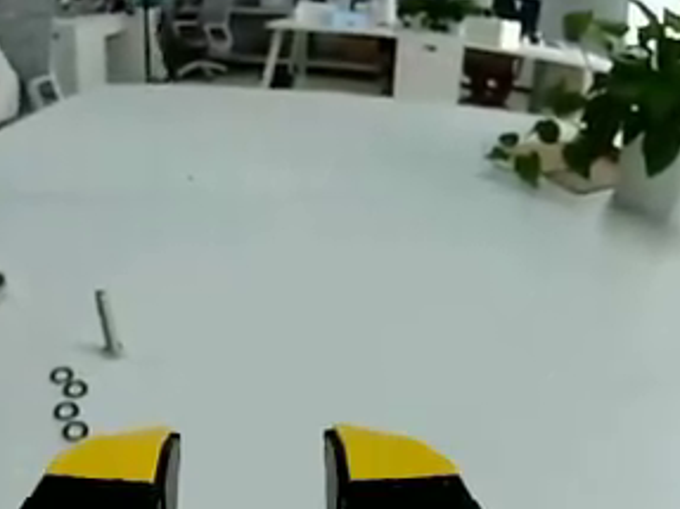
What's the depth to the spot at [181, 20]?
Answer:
approximately 482.7cm
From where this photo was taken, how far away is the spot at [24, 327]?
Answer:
approximately 36.6cm
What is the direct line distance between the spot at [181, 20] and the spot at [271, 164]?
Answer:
approximately 501.1cm
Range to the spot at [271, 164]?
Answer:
approximately 73.4cm
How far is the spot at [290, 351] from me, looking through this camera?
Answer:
approximately 39.4cm
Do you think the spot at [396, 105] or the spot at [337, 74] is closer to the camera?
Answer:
the spot at [396, 105]
